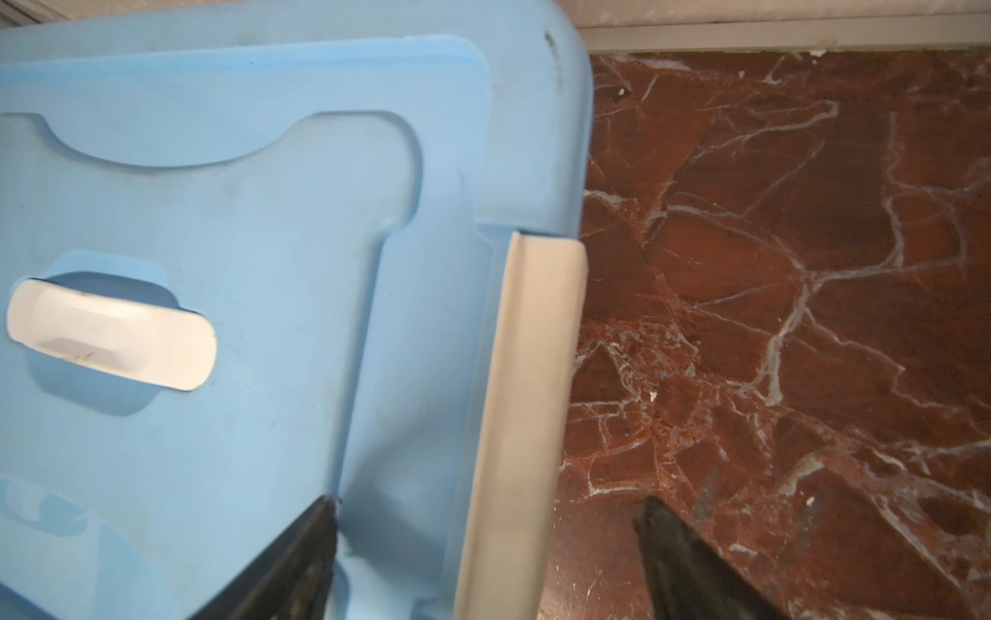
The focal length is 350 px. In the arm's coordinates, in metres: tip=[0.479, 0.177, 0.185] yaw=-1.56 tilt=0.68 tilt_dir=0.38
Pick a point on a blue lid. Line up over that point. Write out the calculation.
Blue lid: pixel (287, 169)
Spot straight below the gripper: (478, 512)
Error right in the picture: about -0.065 m
Error up in the picture: about 0.099 m
Picture right, in the arm's axes = (cos(yaw), sin(yaw)) = (cos(-1.56), sin(-1.56)) = (0.011, -1.000)
Picture up, in the arm's axes = (-sin(yaw), cos(yaw)) = (1.000, 0.011)
Move = error right * picture right + error up * picture up = -0.065 * (0.011, -1.000) + 0.099 * (1.000, 0.011) = (0.098, 0.066) m
Goal = tip + move = (0.479, 0.177) + (0.098, 0.066) = (0.577, 0.243) m
Length of the move = sqrt(0.098^2 + 0.066^2) = 0.118 m
Lined up to begin with (within 0.02 m)? 0.118 >= 0.02, so no
